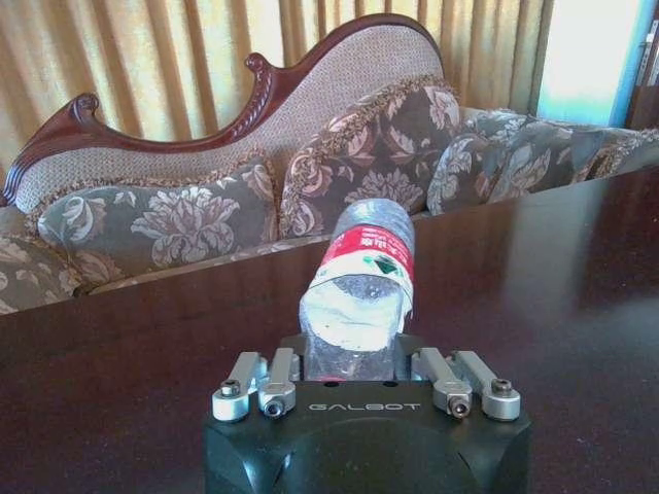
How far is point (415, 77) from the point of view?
4.626 ft

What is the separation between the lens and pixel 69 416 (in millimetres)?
235

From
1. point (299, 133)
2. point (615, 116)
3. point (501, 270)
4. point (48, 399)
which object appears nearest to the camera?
point (48, 399)

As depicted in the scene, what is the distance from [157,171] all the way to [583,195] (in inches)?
49.08

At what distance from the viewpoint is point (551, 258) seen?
0.359 meters

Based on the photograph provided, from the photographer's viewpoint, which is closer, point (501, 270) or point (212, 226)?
point (501, 270)

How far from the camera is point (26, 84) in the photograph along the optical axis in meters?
1.603

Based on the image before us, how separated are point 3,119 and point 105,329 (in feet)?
6.010

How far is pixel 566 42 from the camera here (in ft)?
6.377

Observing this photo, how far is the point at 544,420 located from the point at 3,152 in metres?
2.117

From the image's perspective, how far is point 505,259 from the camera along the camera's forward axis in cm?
36.4

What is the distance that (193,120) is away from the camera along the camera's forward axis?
1.888 m

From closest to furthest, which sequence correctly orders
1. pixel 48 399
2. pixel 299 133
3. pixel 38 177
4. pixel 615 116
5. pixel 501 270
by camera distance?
pixel 48 399 → pixel 501 270 → pixel 38 177 → pixel 299 133 → pixel 615 116

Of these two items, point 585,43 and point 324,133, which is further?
point 585,43

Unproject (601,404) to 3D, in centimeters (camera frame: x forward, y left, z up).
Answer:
(22.2, -14.9, -8.5)

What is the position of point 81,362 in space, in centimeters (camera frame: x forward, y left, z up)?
(27.5, 17.1, -7.7)

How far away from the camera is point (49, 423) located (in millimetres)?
231

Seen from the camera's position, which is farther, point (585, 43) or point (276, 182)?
point (585, 43)

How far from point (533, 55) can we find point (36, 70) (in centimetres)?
259.4

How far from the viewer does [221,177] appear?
4.267 feet

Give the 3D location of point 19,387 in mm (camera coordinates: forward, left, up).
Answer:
(257, 201, -88)

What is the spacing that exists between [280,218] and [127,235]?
468mm

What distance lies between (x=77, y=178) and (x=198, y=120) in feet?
2.640
